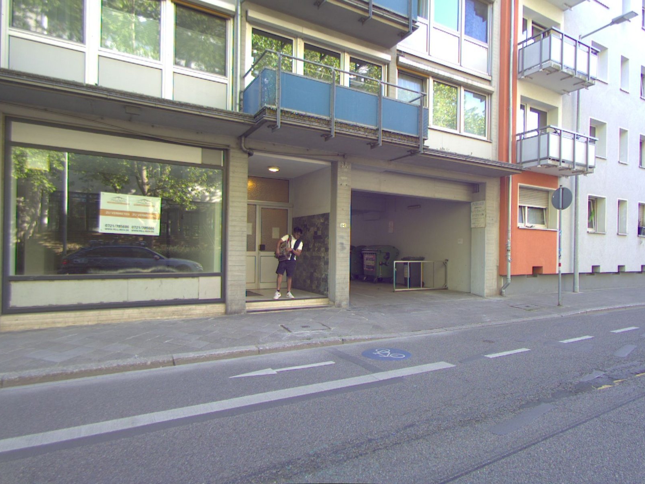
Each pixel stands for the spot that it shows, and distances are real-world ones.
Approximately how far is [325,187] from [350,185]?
0.84m

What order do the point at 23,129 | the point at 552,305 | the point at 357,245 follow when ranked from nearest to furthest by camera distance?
the point at 23,129 → the point at 552,305 → the point at 357,245

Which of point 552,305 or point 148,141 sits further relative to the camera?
point 552,305

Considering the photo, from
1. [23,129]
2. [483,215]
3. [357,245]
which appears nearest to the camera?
[23,129]

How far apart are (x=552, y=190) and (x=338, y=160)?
20.6 ft

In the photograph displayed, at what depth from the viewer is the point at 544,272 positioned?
13481 mm

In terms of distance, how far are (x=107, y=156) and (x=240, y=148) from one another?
246 cm

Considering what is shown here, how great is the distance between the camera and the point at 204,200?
9444mm

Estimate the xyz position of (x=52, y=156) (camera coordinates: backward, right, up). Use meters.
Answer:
(-7.60, -5.05, 1.53)

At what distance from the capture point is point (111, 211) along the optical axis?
7.34 meters

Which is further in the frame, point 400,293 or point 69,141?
point 400,293

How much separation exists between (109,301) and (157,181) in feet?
13.2

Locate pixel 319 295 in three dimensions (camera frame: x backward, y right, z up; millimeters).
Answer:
(-9617, -75, -1249)

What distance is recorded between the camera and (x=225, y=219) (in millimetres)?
8196

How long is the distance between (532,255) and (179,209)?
11589 mm

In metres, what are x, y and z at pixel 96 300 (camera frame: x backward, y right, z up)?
(-7.22, -4.05, -1.00)

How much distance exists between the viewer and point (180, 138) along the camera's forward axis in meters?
7.93

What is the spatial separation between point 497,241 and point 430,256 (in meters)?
2.50

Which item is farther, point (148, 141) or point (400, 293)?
point (400, 293)

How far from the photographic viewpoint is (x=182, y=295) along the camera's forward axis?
25.9 ft

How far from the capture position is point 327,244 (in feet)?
31.7

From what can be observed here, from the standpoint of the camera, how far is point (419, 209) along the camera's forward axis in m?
14.6

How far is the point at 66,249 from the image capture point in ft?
61.6
